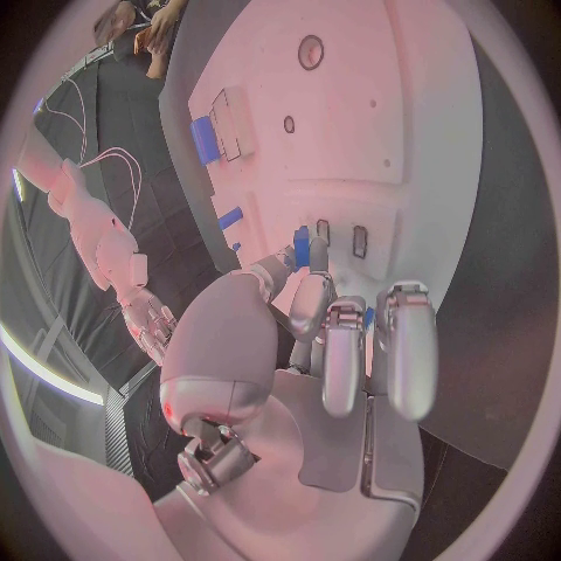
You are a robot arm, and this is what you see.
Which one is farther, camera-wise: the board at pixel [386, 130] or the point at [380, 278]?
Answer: The point at [380, 278]
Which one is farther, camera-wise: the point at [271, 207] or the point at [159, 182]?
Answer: The point at [159, 182]
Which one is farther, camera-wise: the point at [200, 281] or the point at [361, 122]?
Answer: The point at [200, 281]
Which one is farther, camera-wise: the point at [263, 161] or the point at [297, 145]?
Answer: The point at [263, 161]
